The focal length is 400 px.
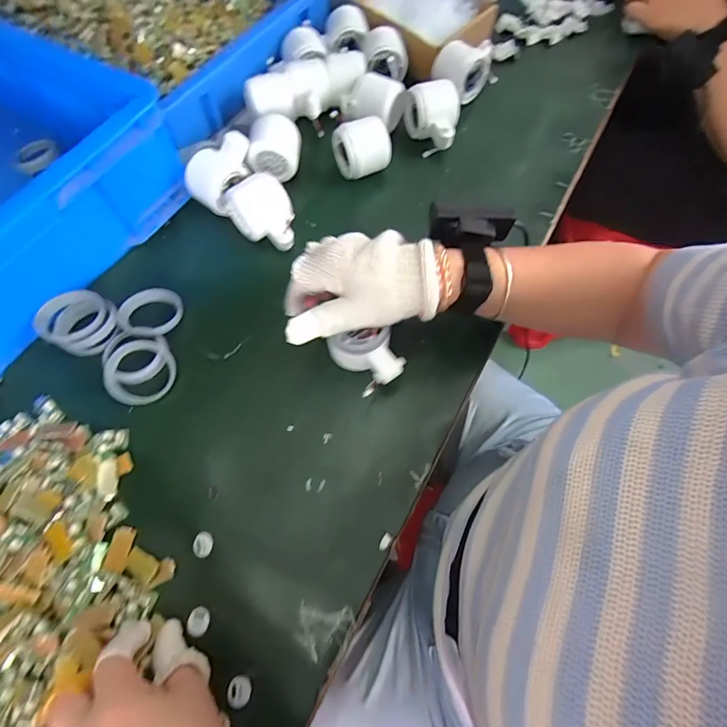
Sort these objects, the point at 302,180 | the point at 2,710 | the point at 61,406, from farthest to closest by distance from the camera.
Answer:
1. the point at 302,180
2. the point at 61,406
3. the point at 2,710

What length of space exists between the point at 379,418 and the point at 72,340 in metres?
0.307

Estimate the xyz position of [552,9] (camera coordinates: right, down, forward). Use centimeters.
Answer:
(31.4, -58.9, 65.7)

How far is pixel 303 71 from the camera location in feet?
1.651

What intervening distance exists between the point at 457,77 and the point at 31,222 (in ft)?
1.692

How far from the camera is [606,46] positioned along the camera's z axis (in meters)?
0.640

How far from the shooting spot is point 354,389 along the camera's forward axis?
0.382 metres

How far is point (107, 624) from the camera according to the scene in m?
0.299

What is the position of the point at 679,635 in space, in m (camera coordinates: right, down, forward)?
(0.137, 0.118, 0.171)

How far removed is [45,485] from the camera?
13.33 inches

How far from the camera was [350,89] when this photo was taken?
0.526 meters

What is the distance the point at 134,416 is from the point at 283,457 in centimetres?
14.7

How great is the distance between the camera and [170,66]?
1.699 feet

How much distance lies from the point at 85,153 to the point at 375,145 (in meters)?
0.295

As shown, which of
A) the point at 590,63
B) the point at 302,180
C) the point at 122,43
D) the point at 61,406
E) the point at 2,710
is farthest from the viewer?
the point at 590,63

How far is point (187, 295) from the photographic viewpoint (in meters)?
0.429

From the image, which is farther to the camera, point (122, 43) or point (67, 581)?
point (122, 43)

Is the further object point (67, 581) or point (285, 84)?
point (285, 84)

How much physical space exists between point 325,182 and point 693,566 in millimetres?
495

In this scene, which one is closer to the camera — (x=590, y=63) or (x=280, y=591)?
(x=280, y=591)

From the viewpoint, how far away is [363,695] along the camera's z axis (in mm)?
410

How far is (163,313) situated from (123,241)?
0.098 meters

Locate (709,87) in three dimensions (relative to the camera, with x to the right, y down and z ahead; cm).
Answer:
(50.9, -40.5, 58.1)
